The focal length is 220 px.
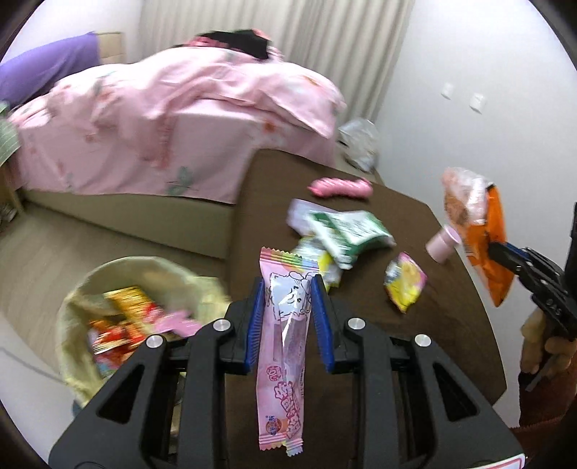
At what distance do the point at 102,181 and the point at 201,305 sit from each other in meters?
0.712

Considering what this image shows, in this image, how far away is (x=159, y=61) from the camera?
0.385 metres

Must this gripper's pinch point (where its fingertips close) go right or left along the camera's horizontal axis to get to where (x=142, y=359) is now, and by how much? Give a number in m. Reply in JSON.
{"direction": "left", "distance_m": 0.046}

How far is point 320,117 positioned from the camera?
1.392ft

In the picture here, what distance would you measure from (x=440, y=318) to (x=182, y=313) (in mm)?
380

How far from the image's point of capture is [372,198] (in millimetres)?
462

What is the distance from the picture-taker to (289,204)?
350 millimetres

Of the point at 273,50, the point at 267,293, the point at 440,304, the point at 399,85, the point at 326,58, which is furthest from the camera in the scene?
the point at 326,58

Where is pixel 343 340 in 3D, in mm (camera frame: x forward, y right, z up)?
(70, 21, -39)

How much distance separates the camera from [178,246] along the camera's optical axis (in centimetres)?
78.3

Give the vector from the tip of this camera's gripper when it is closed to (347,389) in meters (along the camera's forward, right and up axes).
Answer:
(0.043, 0.061, -0.124)

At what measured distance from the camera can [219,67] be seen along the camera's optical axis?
47.6cm

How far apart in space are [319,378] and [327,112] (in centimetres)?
48.3

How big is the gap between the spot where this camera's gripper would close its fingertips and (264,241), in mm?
155

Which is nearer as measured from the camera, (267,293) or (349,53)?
(267,293)

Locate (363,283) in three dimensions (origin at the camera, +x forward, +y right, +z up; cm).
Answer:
(28.2, 10.5, -7.1)

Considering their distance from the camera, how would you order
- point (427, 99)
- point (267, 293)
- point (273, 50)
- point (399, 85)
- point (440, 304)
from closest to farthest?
point (267, 293) < point (440, 304) < point (427, 99) < point (273, 50) < point (399, 85)

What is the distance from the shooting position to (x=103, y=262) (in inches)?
26.68

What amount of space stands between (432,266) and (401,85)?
1.833m

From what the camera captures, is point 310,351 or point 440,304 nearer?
point 310,351

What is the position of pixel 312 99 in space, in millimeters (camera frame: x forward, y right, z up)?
(418, 57, 284)

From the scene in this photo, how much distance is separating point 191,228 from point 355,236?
1.946 feet

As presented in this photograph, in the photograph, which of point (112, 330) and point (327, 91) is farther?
point (327, 91)

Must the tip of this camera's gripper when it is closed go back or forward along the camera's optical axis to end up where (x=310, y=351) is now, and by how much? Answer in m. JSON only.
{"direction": "forward", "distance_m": 0.066}

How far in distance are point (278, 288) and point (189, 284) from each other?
158mm

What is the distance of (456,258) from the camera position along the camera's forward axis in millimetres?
426

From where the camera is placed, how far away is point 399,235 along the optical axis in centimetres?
39.8
